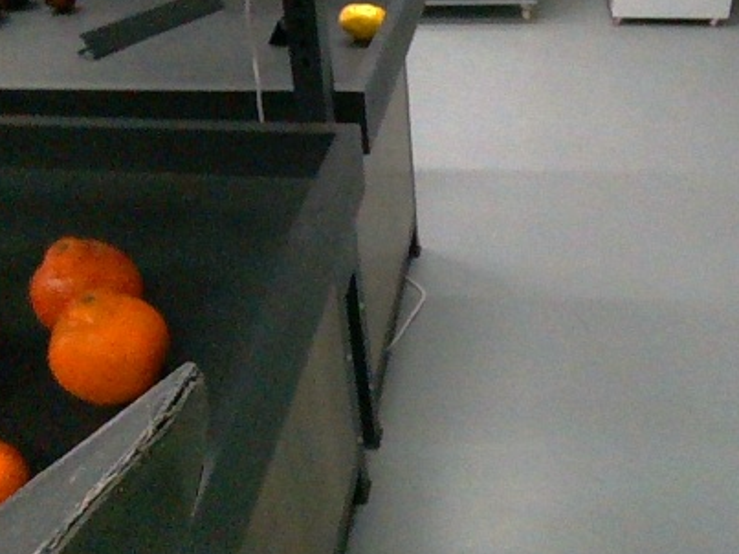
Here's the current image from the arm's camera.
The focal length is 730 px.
### Of the spot at pixel x=288, y=17 and the spot at pixel x=70, y=545, which has the smaller depth? Return JSON.
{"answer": "spot at pixel x=70, y=545"}

### I wonder if the spot at pixel x=43, y=485 is further away from the camera than the spot at pixel x=81, y=391. Return JSON.
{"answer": false}

### How far does the spot at pixel x=325, y=79 lie from the point of view of this shot in centimetres? Return JSON.
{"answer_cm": 91.6}

### Determine whether the spot at pixel x=33, y=532 is positioned at a distance of less than 5.5 cm from the camera. Return JSON.
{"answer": false}

### Can you measure the spot at pixel x=325, y=79 to the spot at pixel x=318, y=79 in centimetres? Return JSON.
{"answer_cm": 1.0}

### I want to know how far the spot at pixel x=318, y=79 is from the camera. Measure in centimetres. Return JSON.
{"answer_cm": 91.1}

### Let me check the distance from the spot at pixel x=81, y=391 to the spot at pixel x=288, y=17. Measure in centimetres. Return JSON.
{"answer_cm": 49.2}

